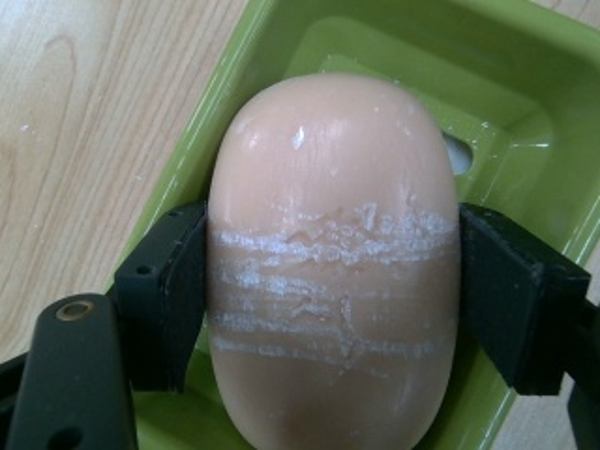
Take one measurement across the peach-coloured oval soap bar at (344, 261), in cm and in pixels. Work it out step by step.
Physical span ≈ 5.0 cm
Edge pixels: (209, 261), (458, 261)
Apparent span = 458 - 209 = 249 px
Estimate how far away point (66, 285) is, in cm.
13.5
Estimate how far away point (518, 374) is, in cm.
7.0
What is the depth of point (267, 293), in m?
0.076
